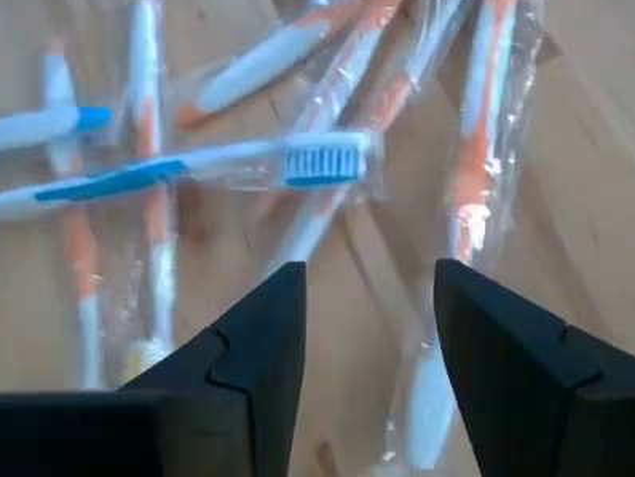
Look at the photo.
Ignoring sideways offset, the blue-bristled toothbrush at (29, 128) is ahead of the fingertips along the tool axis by 10.7 centimetres.
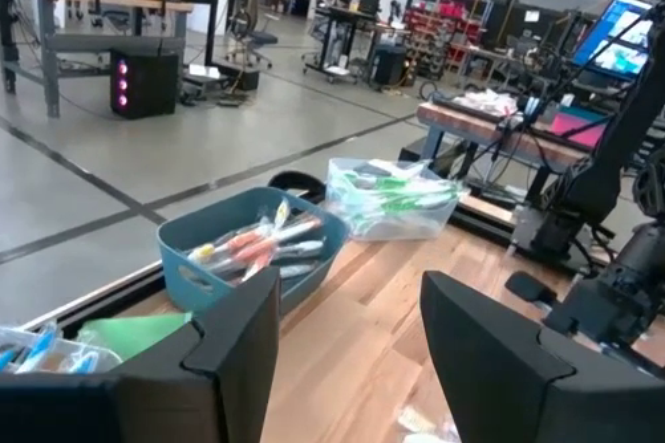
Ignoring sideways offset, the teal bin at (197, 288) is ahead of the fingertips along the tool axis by 26.8 centimetres.
